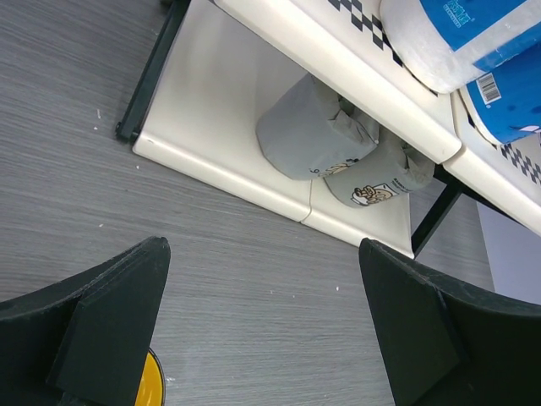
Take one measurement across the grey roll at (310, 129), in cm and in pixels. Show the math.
Actual size ≈ 11.3 cm
Edges: (280, 99), (348, 166)
Apparent size = √((348 - 280)² + (166 - 99)²) = 95 px
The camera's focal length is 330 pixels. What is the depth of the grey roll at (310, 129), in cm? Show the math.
Distance from the camera = focal length × actual size / apparent size = 330 × 11.3 / 95 = 39.3 cm
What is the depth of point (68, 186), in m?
0.30
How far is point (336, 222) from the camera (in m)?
0.46
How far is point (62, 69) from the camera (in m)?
0.33
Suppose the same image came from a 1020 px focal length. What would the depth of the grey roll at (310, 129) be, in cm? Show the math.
Distance from the camera = focal length × actual size / apparent size = 1020 × 11.3 / 95 = 121.3 cm
